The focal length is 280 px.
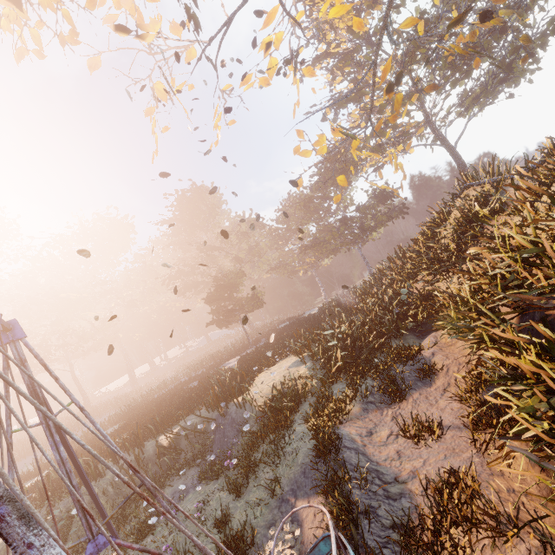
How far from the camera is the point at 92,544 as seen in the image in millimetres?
5102

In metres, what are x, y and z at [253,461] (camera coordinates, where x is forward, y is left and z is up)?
(8.52, 0.73, -5.66)

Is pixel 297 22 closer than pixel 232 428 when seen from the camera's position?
No

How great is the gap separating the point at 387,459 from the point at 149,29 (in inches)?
567

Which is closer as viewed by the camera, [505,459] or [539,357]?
[539,357]

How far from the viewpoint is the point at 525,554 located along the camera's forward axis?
10.9 ft

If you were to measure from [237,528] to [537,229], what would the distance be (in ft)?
30.7

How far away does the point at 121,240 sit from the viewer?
198 ft

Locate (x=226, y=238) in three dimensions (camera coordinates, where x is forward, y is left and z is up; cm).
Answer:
(882, 161, 125)

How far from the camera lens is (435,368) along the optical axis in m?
8.53

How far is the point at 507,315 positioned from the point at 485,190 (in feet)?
26.9

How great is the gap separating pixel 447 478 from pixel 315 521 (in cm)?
266

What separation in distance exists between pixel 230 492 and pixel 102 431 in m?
4.14

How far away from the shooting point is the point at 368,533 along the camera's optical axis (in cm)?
459

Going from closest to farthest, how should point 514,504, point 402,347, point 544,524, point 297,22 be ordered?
point 544,524 → point 514,504 → point 402,347 → point 297,22

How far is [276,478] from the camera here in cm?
681

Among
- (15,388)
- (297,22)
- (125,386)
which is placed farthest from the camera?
(125,386)

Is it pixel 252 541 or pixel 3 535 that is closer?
pixel 3 535

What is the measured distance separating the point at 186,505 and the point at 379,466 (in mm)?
6019

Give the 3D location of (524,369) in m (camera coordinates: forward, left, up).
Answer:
(4.22, -3.75, -1.41)

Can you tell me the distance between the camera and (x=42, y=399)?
5426 millimetres

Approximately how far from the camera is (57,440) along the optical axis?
210 inches

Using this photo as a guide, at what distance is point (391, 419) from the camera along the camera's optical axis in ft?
25.6
